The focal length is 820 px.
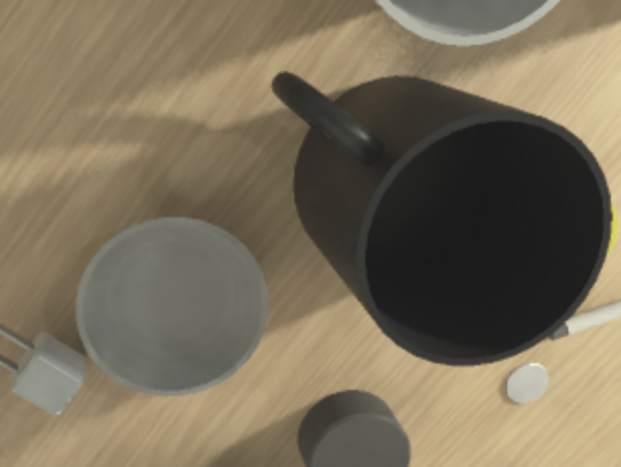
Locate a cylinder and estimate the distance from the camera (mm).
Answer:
(354, 447), 386 mm

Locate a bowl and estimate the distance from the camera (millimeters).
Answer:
(171, 307), 368 millimeters

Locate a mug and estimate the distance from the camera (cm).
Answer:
(451, 216), 38.7 cm

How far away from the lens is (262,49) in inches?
13.77

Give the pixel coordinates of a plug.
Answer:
(43, 370)

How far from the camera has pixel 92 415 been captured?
14.92 inches

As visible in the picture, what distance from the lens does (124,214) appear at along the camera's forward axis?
35.5cm

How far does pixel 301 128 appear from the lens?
1.191 ft

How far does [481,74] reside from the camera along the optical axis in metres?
0.375

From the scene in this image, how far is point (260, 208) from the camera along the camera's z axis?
1.211ft

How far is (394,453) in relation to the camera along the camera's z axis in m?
0.392
